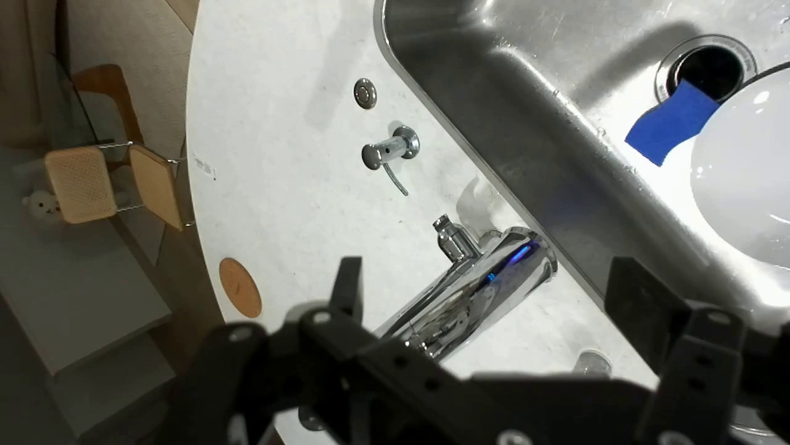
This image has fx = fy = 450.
Q1. How far into the scene is the blue cloth at <673, 122>, counting from the camera in cm?
A1. Roughly 65.2 centimeters.

Q2. Let's figure out how wide the blue cloth at <673, 122> is. I need it in cm.
A2. That'd be about 6.2 centimeters.

